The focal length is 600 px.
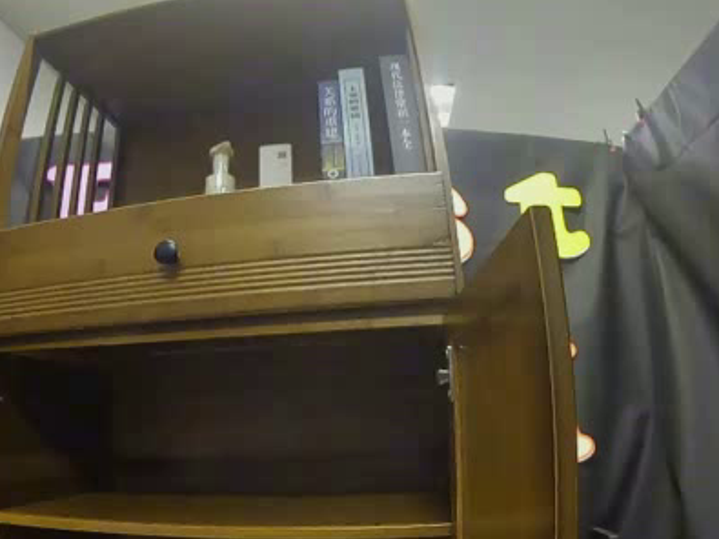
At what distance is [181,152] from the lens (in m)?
1.050

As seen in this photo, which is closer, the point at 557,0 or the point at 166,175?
the point at 166,175

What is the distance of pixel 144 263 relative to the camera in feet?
1.929

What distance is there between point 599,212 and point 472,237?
0.374 metres

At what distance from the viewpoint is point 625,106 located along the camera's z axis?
67.68 inches

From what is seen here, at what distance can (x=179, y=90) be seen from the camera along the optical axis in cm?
99.8

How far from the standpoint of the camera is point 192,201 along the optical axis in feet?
2.016

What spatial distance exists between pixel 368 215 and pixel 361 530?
354 millimetres

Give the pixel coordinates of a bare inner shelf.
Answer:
[219,516]

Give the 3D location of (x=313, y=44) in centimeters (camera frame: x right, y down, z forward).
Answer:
(-6.5, -42.0, 89.4)

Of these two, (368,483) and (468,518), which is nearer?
(468,518)

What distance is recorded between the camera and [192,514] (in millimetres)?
585

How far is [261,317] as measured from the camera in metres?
0.560

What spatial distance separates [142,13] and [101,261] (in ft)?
1.622

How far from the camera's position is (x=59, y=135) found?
3.069ft

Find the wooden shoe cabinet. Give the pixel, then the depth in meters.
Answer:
[219,252], 0.586 meters

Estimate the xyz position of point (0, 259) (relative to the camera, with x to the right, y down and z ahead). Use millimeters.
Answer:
(-421, -31, 604)

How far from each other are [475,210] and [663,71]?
1037 millimetres

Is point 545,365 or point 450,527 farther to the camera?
point 450,527
